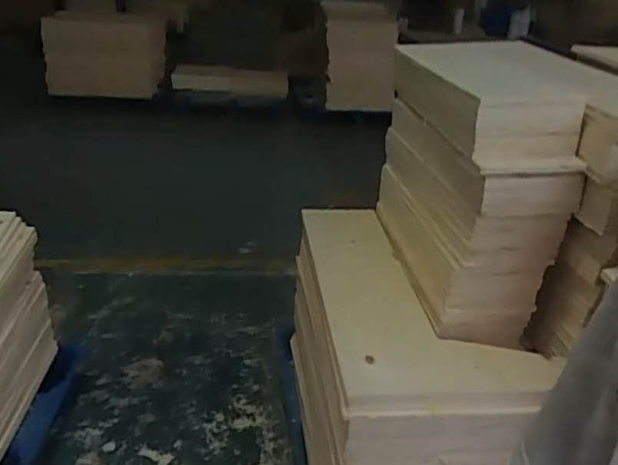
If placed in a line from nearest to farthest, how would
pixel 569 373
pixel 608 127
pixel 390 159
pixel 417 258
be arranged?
pixel 569 373, pixel 608 127, pixel 417 258, pixel 390 159

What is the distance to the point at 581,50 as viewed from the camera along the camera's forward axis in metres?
1.511

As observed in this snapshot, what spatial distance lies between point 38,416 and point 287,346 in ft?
2.655

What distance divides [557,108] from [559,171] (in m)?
0.114

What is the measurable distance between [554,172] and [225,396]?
138.1 cm

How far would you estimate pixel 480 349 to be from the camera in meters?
1.217

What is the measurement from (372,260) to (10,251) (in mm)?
980

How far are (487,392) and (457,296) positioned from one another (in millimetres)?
192

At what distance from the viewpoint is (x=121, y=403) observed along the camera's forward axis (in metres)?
2.009

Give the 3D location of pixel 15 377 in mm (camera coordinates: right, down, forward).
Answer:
(-804, 397, 1651)

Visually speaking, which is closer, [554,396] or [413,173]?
[554,396]

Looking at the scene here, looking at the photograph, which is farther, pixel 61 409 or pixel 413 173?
pixel 61 409

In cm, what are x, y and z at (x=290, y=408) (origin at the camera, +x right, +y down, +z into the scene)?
(-6.0, 57.9, 198.3)

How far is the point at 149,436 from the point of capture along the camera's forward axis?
6.215 ft

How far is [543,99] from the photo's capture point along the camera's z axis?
42.96 inches

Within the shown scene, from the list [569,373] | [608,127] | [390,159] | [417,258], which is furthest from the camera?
[390,159]

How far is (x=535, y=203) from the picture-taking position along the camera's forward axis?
3.790ft

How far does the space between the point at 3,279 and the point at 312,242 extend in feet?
2.715

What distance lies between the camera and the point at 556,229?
1.203 m

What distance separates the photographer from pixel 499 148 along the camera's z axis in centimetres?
108.6

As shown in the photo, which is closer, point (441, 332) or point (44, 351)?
point (441, 332)

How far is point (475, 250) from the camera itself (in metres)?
1.175

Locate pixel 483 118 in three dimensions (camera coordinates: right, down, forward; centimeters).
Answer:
(30.9, -20.3, 107.0)
